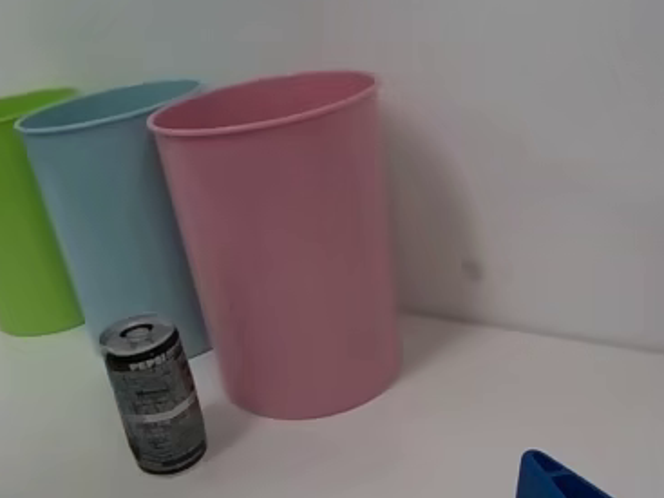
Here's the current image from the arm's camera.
If the light blue bin located at (116, 212) were pushed a little toward the left edge of the frame, would it get farther from the centre?
yes
Suppose a half-photo thumbnail must include the part of the light blue bin located at (116, 212). Which half, right or left, should it show?
left
